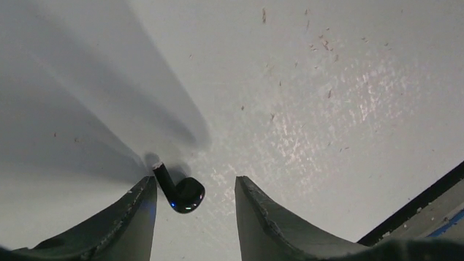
**Question:** Sideways adjustment for the tiny glossy black earbud?
**Answer:** 0.2 inches to the left

